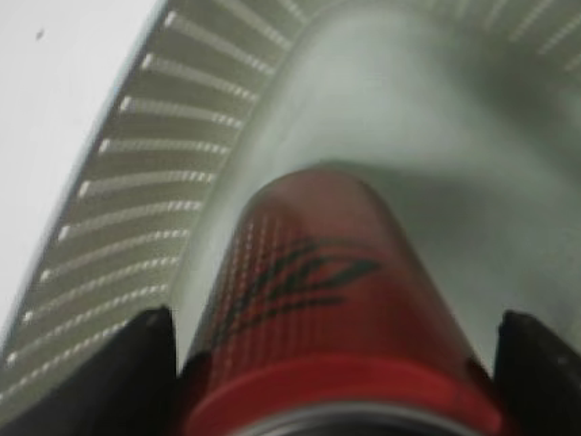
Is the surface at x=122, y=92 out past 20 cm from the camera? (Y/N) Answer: N
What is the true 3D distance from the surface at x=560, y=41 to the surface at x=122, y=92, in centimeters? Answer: 12.4
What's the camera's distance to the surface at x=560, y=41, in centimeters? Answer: 18.8
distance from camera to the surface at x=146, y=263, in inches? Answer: 8.4
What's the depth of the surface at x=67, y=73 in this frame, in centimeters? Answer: 24.0
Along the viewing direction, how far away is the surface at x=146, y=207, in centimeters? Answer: 19.4
